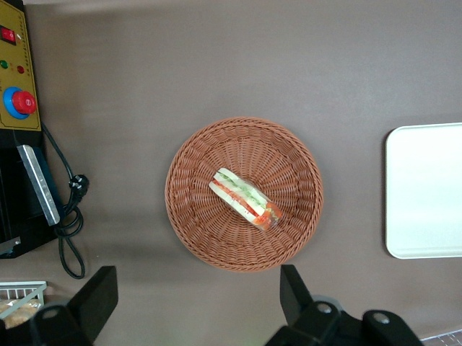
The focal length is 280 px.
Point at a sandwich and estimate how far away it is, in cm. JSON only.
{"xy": [246, 199], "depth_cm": 47.0}
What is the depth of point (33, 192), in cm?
52.5
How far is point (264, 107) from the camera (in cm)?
55.4
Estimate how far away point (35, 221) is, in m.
0.536
